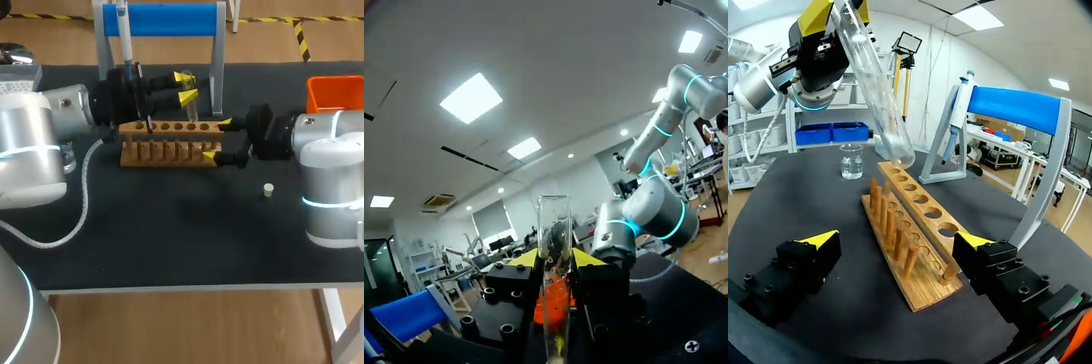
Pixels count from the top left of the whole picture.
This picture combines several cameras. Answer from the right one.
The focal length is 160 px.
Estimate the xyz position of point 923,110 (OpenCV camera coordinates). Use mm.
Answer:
(238, -1203, 2506)

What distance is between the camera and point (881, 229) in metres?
0.239

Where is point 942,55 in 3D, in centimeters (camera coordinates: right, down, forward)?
(63.7, -226.5, 219.0)

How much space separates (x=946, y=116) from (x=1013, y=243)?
0.318 m

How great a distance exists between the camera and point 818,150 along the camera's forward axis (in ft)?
2.000

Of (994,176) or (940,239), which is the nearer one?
(940,239)

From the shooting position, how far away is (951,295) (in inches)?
6.26

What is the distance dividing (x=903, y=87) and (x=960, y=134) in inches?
85.72

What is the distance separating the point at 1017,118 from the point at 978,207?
215 millimetres

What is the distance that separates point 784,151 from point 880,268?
214.2 cm

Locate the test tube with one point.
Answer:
(876, 84)

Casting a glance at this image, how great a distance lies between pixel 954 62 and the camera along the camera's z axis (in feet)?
7.711

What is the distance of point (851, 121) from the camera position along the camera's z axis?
6.870 feet

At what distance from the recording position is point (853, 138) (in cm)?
165.5

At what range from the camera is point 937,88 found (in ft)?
8.042

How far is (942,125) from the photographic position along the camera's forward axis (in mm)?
380

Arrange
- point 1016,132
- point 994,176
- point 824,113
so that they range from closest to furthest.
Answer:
point 824,113 < point 994,176 < point 1016,132

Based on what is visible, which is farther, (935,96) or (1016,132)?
(1016,132)
